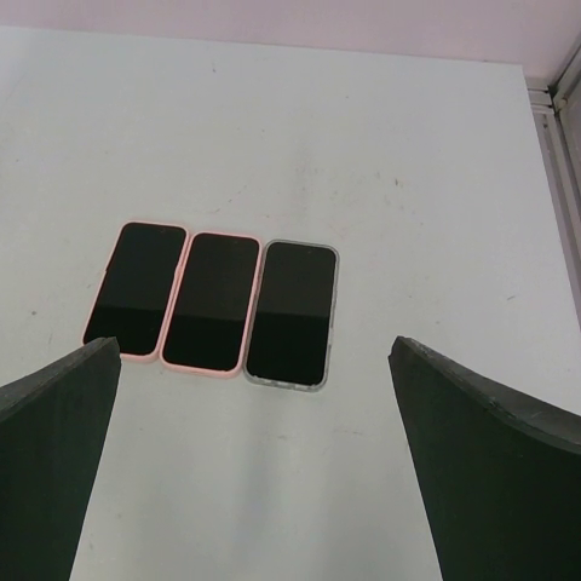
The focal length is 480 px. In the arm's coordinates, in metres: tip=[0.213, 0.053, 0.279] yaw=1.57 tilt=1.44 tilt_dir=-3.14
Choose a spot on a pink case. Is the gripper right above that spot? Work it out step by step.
Pink case: at (172, 366)
Spot straight below the gripper: (265, 489)
Error right in the image ~ -0.082 m
Error up in the image ~ 0.103 m
Image right, in the arm's axes = (cos(yaw), sin(yaw)) = (cos(1.57), sin(1.57)) = (0.001, 1.000)
Image up, in the arm's axes = (-sin(yaw), cos(yaw)) = (-1.000, 0.001)
Move = error right * image right + error up * image up = -0.082 * (0.001, 1.000) + 0.103 * (-1.000, 0.001) = (-0.103, -0.082) m
Goal = tip + move = (0.213, 0.053) + (-0.103, -0.082) = (0.110, -0.029) m
Length of the move = sqrt((-0.103)**2 + (-0.082)**2) = 0.132 m
Lined up (within 0.02 m)? 0.132 >= 0.02, so no
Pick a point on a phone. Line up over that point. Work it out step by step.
Phone: at (210, 317)
Spot straight below the gripper: (265, 489)
Error right in the image ~ -0.050 m
Error up in the image ~ 0.150 m
Image right, in the arm's axes = (cos(yaw), sin(yaw)) = (cos(1.57), sin(1.57)) = (0.001, 1.000)
Image up, in the arm's axes = (-sin(yaw), cos(yaw)) = (-1.000, 0.001)
Move = error right * image right + error up * image up = -0.050 * (0.001, 1.000) + 0.150 * (-1.000, 0.001) = (-0.150, -0.050) m
Goal = tip + move = (0.213, 0.053) + (-0.150, -0.050) = (0.063, 0.003) m
Length of the move = sqrt((-0.150)**2 + (-0.050)**2) = 0.158 m
Already lined up (within 0.02 m)? 0.158 >= 0.02, so no
